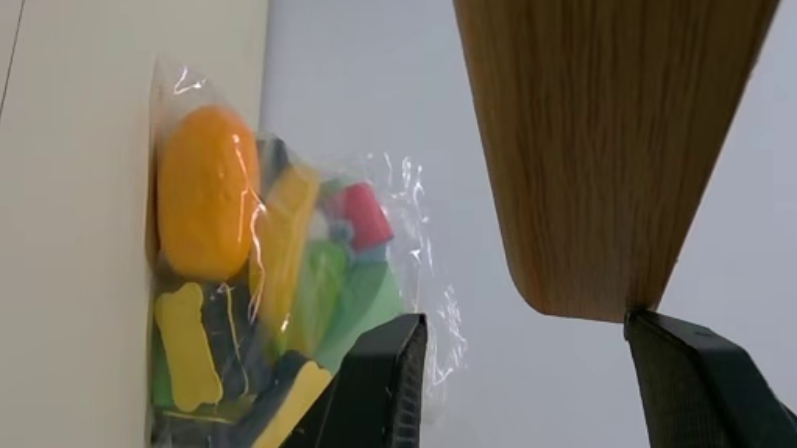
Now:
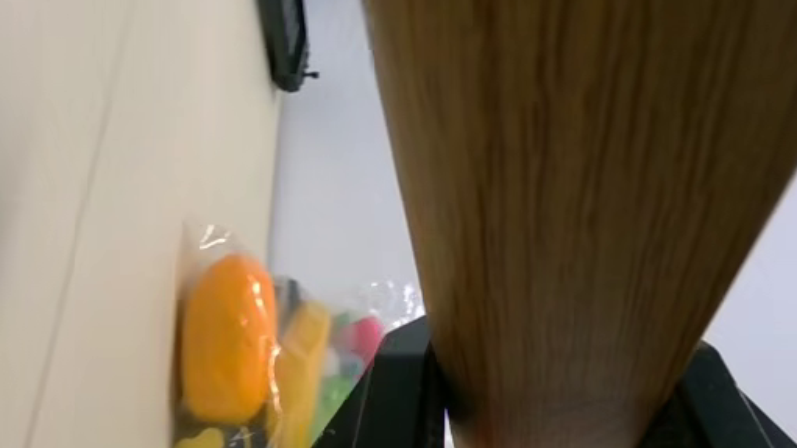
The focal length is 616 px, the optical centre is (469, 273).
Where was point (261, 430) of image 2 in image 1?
[243, 285]
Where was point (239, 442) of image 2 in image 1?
[221, 296]
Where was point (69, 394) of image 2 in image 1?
[27, 230]
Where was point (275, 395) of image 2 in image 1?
[257, 252]
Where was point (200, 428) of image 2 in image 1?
[180, 282]
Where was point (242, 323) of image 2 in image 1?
[220, 176]
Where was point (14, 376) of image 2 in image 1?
out of view
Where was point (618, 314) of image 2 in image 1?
on the gripper
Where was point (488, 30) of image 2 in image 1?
on the gripper
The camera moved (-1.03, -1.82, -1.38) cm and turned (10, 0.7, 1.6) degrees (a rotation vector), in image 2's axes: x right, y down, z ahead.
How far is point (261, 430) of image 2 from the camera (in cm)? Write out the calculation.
In image 1: (243, 285)
Lens distortion: small
With the camera's turn undone = (243, 285) rotated by (-10, -0.7, -1.6) degrees = (232, 401)
Parallax in x = 232 - 261 = -29 px
Pixels from centre = 232 - 469 = -237 px
Depth = (focal length × move right - pixels from centre × move ahead) / parallax = (616 × (-1.03) - (-237) × (-1.38)) / (-29) = (-634.48 - 327.06) / (-29) = -961.54 / (-29) = 33.2 cm
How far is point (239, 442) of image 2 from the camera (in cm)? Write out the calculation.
In image 1: (221, 296)
Lens distortion: small
With the camera's turn undone = (221, 296) rotated by (-10, -0.7, -1.6) degrees = (209, 413)
Parallax in x = 209 - 239 = -30 px
Pixels from centre = 209 - 469 = -260 px
Depth = (focal length × move right - pixels from centre × move ahead) / parallax = (616 × (-1.03) - (-260) × (-1.38)) / (-30) = (-634.48 - 358.8) / (-30) = -993.28 / (-30) = 33.1 cm
